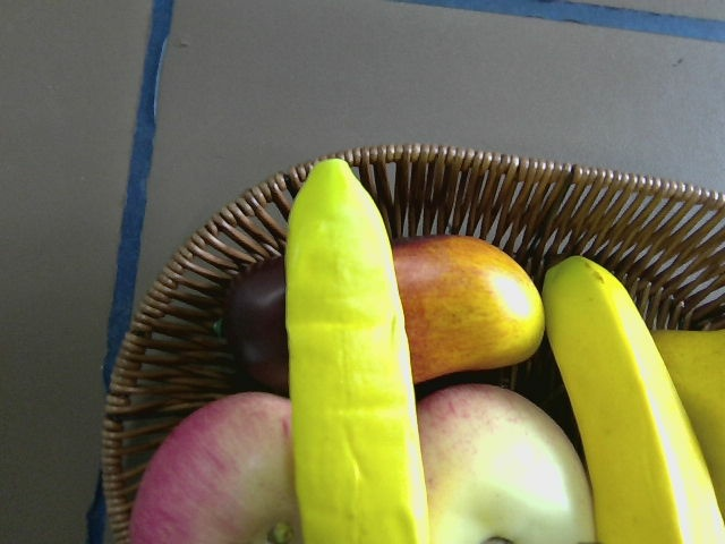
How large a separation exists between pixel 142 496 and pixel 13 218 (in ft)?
0.50

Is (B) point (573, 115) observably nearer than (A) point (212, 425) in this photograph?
No

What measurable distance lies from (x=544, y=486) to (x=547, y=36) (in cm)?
19.8

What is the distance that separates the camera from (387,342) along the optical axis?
143 millimetres

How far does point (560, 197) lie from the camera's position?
0.21 meters

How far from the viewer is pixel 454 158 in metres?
0.20

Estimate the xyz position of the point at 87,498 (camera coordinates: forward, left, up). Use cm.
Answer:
(23.9, 12.6, -10.4)

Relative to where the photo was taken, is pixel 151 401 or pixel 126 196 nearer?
pixel 151 401

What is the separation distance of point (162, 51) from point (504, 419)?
217 millimetres

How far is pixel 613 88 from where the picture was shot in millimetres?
246

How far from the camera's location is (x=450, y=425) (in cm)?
17.3

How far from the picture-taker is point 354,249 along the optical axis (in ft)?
0.49

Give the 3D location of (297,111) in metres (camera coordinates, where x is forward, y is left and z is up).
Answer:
(0.243, 0.031, 0.074)

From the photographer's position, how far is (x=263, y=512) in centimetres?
15.7

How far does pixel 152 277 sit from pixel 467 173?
5.83 inches

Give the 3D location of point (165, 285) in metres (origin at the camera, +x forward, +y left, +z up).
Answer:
(0.196, 0.074, -0.006)

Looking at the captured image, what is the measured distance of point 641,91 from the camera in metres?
0.25

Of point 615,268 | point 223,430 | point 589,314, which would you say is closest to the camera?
point 223,430

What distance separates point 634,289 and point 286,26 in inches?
7.86

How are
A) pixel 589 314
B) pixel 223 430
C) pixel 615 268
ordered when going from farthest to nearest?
pixel 615 268 → pixel 589 314 → pixel 223 430

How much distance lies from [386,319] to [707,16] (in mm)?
230

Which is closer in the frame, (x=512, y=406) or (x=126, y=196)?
(x=512, y=406)

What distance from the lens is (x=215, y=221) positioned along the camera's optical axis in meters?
0.20
